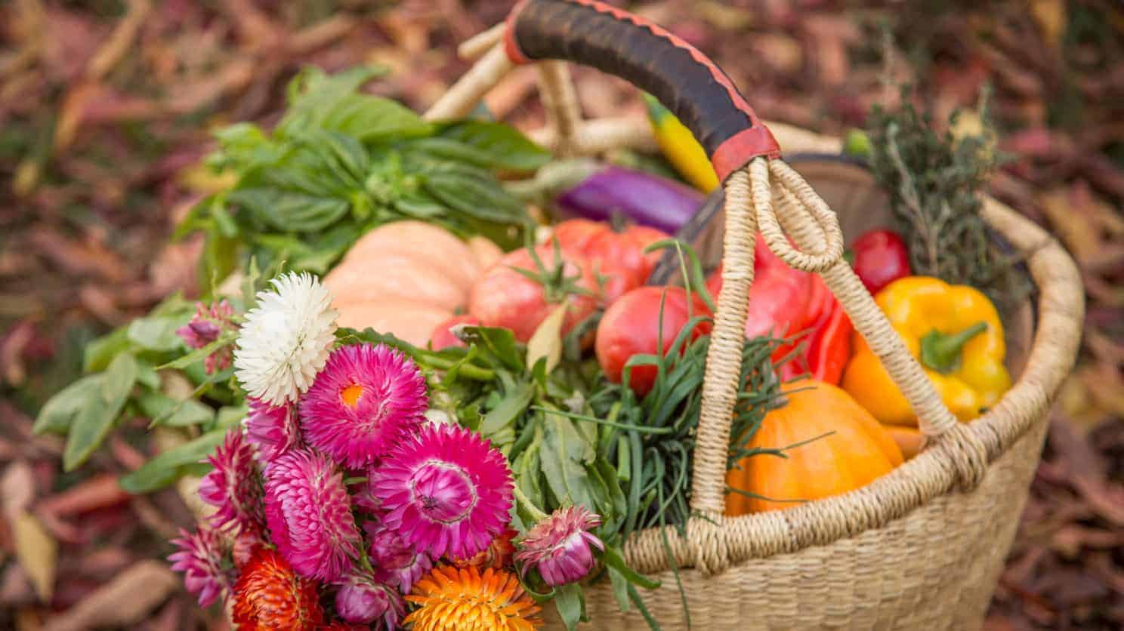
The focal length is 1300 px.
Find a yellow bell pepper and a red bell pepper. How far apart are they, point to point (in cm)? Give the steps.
Yellow bell pepper: pixel (939, 348), depth ≈ 74.5 cm
Red bell pepper: pixel (796, 317), depth ≈ 71.3 cm
Offset in the image plane ≈ 9.0 cm
Depth offset = 74.5 - 71.3 = 3.2 cm
Total distance = sqrt(offset in the image plane^2 + depth offset^2) = sqrt(9.0^2 + 3.2^2) = 9.6 cm
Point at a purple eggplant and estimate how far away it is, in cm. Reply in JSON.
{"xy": [619, 193], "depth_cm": 90.3}
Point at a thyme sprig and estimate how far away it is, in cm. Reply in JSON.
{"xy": [942, 197], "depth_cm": 76.8}
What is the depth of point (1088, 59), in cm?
123.5
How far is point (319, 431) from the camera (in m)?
0.559
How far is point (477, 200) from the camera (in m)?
0.852
